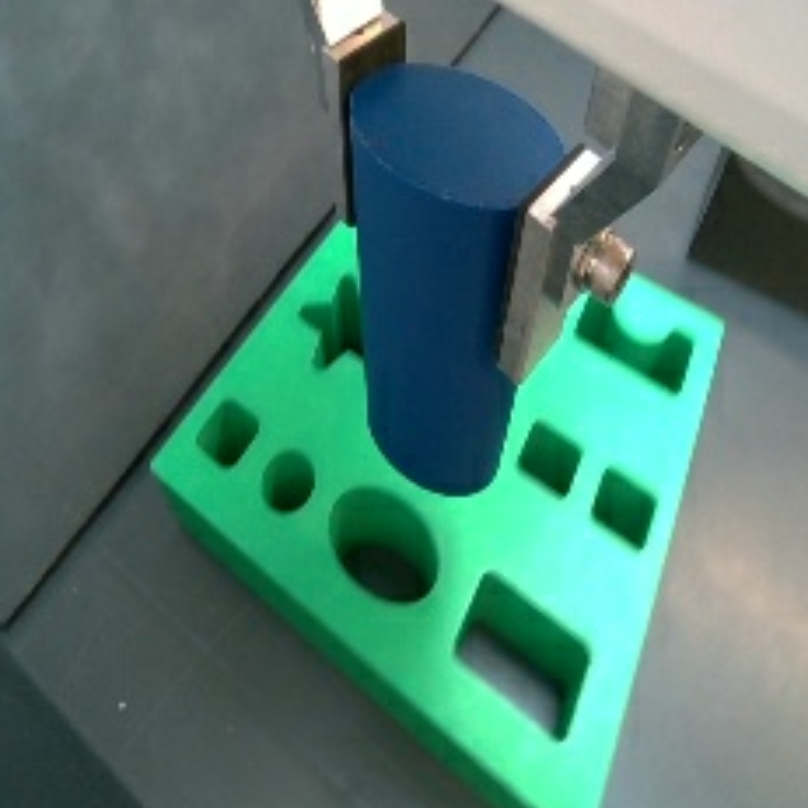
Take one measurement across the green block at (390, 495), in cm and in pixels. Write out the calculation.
Real span ≈ 24.0 cm
Edges: (172, 438), (662, 568)
Span in the image = √((662 - 172)² + (568 - 438)²) = 507 px
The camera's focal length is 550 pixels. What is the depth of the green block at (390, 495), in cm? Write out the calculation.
Depth = focal length × real span / span in the image = 550 × 24.0 / 507 = 26.0 cm
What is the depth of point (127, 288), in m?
0.32
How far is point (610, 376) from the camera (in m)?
0.30
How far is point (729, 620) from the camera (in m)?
0.28
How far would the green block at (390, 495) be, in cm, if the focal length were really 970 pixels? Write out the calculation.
Depth = focal length × real span / span in the image = 970 × 24.0 / 507 = 45.9 cm
